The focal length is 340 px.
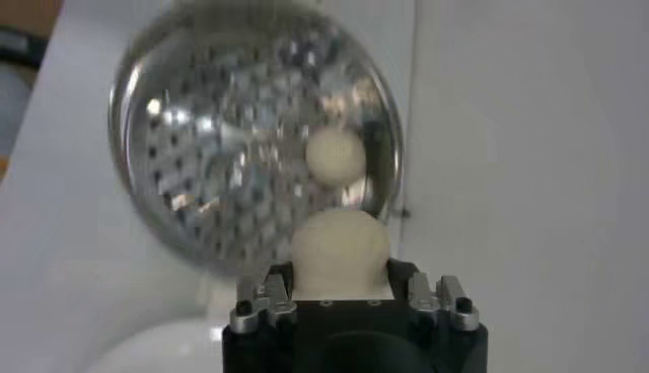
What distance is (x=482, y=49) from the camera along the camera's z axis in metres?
0.57

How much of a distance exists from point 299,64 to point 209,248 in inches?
9.85

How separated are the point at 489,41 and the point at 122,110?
0.56 metres

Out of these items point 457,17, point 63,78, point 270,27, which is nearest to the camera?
point 270,27

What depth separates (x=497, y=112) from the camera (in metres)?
0.52

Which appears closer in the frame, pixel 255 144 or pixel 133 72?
pixel 133 72

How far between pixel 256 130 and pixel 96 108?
0.25 meters

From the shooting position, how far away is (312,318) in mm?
153

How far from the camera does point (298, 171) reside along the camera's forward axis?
1.342 ft

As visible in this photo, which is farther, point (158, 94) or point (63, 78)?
point (63, 78)

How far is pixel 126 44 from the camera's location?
0.49 m

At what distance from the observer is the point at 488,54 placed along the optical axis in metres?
0.56

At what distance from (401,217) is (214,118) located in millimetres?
398

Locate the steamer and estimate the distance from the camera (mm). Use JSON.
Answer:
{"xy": [204, 132], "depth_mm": 369}

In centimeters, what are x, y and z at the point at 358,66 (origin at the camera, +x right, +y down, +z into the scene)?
(3.8, -15.2, 40.2)

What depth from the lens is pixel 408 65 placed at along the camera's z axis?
2.325 ft

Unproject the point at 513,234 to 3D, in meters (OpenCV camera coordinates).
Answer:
(0.254, 0.057, 0.451)

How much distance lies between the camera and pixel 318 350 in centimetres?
13.3
